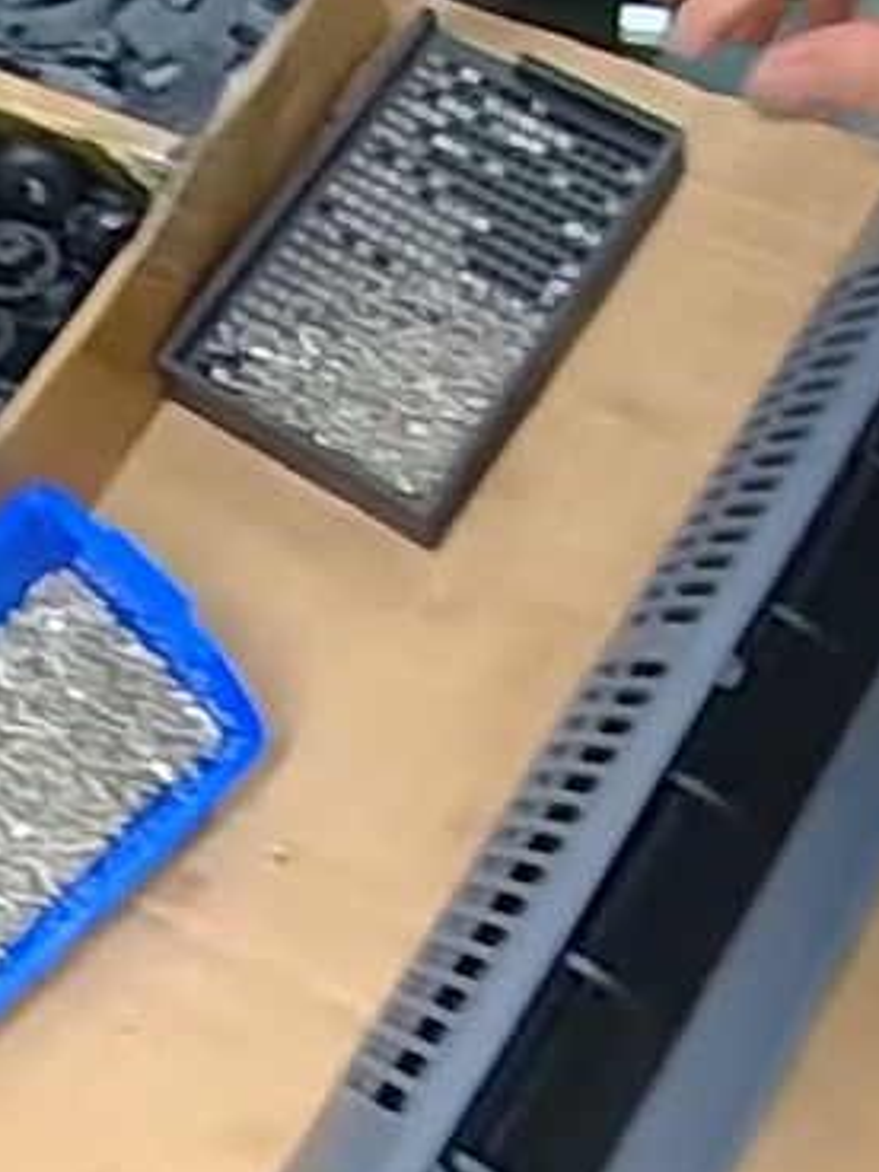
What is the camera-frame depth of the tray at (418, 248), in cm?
51.0
